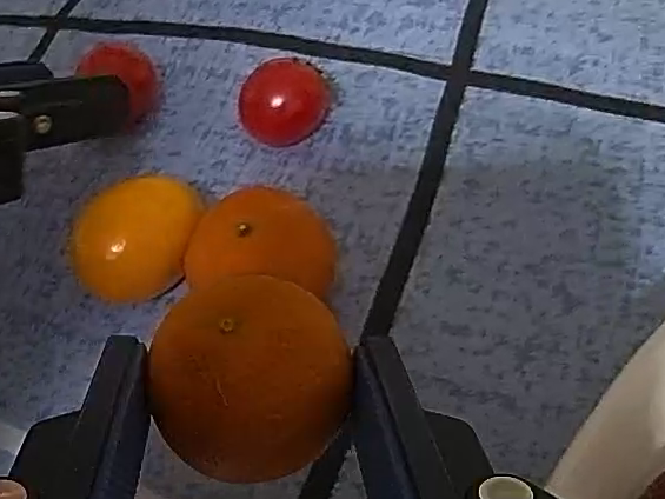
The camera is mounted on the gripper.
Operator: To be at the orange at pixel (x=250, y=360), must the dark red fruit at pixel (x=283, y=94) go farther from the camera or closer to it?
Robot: closer
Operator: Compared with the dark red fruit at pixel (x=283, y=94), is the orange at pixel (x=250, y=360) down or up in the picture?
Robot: down
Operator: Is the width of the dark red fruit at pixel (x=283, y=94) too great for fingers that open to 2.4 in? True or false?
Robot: false
